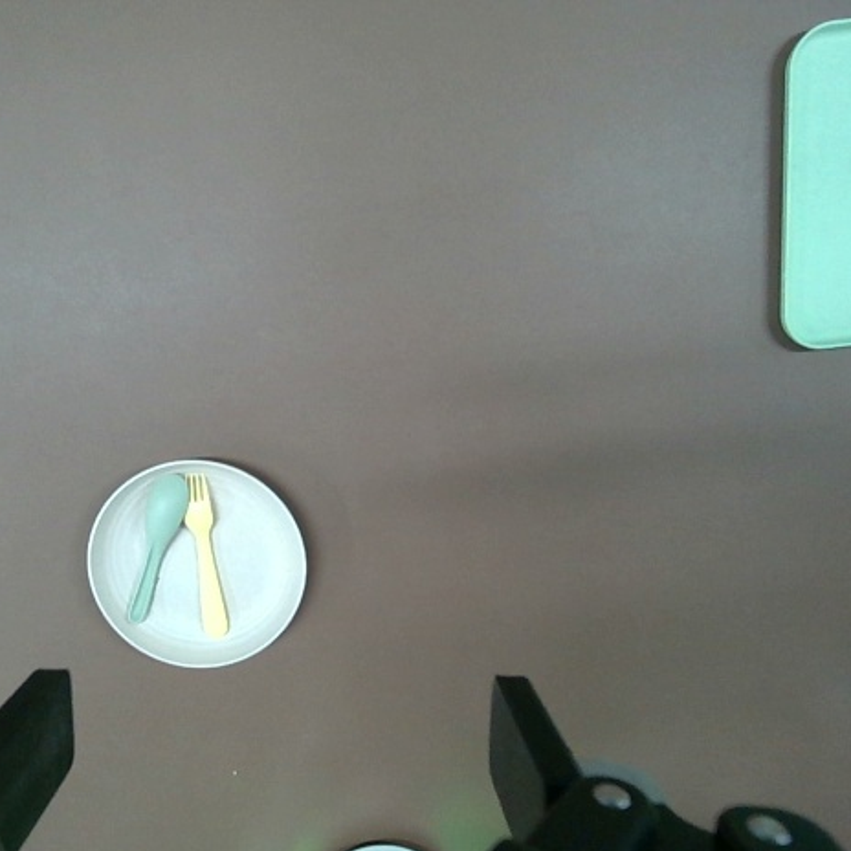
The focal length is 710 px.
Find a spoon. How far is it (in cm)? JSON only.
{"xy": [169, 490], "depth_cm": 63.9}
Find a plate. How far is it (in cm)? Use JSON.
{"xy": [259, 545], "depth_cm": 66.5}
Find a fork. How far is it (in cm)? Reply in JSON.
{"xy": [198, 518], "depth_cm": 64.6}
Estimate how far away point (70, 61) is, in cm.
59.2
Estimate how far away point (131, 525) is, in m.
0.66
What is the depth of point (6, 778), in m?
0.12
